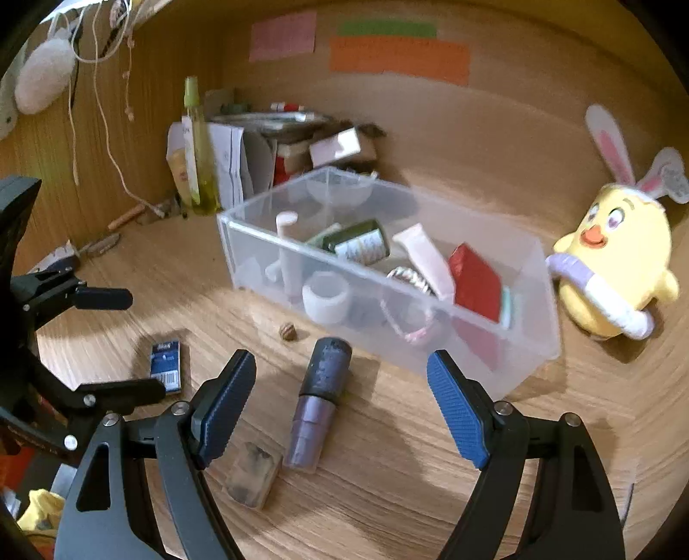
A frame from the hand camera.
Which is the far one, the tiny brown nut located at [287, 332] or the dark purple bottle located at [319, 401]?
The tiny brown nut
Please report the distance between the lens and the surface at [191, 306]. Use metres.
Approx. 0.224 metres
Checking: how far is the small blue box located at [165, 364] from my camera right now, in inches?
Approx. 6.5 inches
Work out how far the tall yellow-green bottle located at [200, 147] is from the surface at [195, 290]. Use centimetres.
Approx. 21.8 centimetres
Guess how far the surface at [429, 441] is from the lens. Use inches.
Approx. 5.7 inches
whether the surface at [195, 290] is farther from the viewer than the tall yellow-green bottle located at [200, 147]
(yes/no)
No
